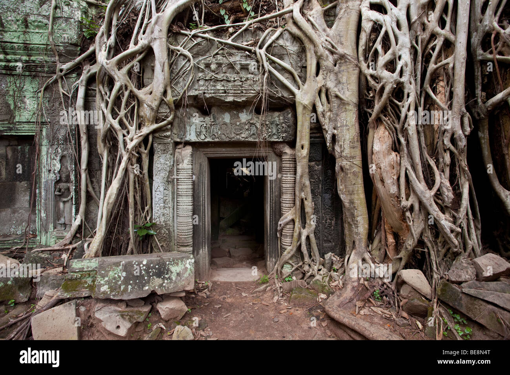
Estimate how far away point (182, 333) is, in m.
2.69
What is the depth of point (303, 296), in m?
3.40
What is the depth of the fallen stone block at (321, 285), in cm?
352.0
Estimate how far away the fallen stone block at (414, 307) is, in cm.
287.5
